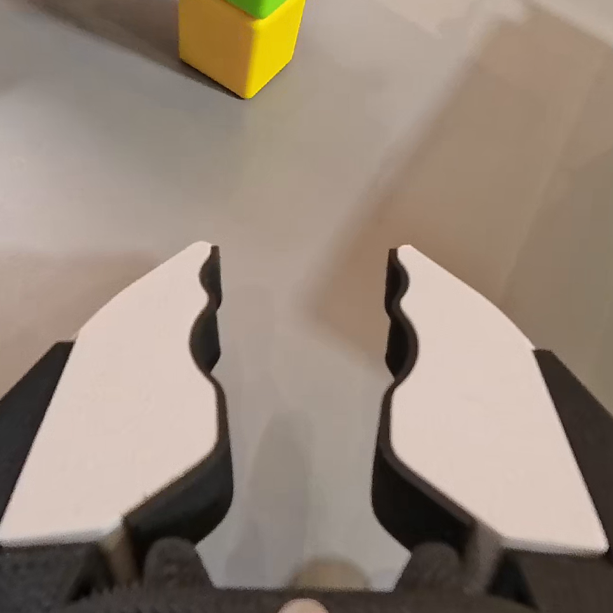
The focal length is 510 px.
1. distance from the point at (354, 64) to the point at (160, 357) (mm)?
229 mm
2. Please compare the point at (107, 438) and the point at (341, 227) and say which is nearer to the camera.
the point at (107, 438)
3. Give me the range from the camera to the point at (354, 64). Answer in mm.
265 mm
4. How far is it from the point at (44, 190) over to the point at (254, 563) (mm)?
154 mm
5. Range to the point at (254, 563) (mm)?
160 mm
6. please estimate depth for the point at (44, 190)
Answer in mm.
196 mm
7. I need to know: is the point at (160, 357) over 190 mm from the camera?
no
